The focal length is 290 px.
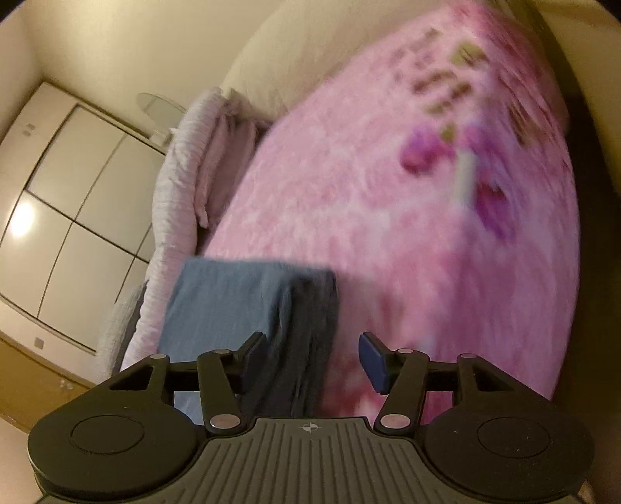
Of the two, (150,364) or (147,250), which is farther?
(147,250)

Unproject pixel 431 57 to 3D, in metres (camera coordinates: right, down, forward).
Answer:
(0.152, -0.268, 0.269)

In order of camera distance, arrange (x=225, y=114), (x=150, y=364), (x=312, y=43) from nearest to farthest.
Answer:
1. (x=150, y=364)
2. (x=312, y=43)
3. (x=225, y=114)

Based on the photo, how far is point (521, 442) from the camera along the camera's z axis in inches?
1.59

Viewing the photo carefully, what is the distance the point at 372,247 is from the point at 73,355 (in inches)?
97.53

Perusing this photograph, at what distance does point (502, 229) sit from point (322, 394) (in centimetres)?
18.7

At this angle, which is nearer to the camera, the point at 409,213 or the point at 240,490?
the point at 240,490

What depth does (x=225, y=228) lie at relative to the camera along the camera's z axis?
71.9 centimetres

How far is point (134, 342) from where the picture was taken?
753 mm

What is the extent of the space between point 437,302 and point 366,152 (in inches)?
8.05

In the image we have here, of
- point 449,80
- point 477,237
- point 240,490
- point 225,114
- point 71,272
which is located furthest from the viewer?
point 71,272

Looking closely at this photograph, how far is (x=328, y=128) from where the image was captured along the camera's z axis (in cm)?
44.1

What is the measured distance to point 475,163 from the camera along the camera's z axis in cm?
18.2

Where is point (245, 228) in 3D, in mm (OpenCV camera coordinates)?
(-129, -80, 559)

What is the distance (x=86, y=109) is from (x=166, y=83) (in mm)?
1117

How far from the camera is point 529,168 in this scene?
22.2cm

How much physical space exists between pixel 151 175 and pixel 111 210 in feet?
1.364

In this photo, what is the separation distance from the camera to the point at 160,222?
824 millimetres

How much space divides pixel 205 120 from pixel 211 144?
3.46 inches

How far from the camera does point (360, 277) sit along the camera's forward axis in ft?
0.739

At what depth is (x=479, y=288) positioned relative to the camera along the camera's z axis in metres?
0.173

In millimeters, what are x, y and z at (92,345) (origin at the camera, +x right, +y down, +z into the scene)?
(-1712, 601, 1728)
